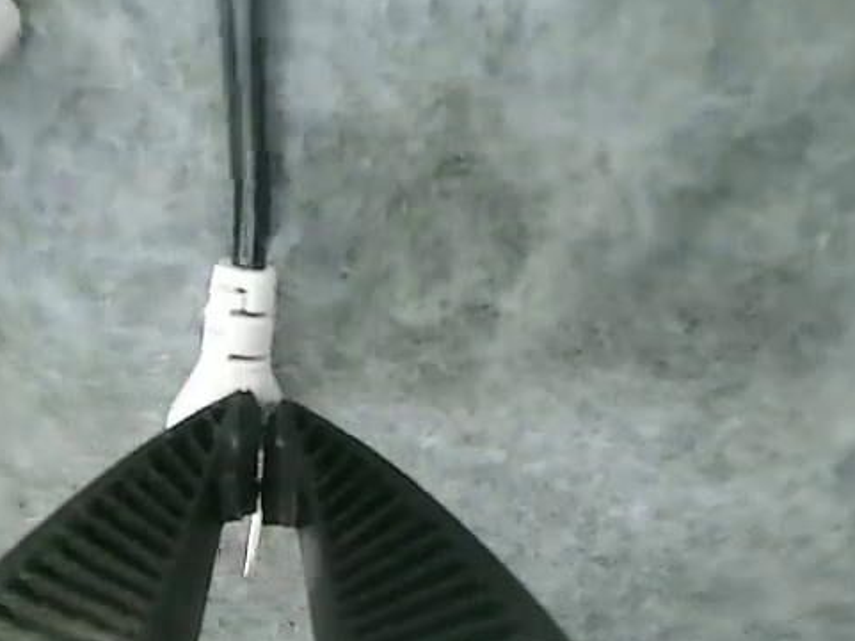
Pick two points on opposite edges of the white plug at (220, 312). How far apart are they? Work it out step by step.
Physical span ≈ 2.0 cm
Opposite edges: (218, 265), (224, 396)
Apparent span = √((224 − 218)² + (396 − 265)²) = 131 px
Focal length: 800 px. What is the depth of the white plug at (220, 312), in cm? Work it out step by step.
Depth = focal length × physical span ÷ apparent span = 800 × 2.0 ÷ 131 = 12.2 cm
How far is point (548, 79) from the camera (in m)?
0.10
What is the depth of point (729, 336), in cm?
12.1
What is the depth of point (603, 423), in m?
0.13
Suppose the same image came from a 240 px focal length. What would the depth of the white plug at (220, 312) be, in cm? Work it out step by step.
Depth = focal length × physical span ÷ apparent span = 240 × 2.0 ÷ 131 = 3.7 cm
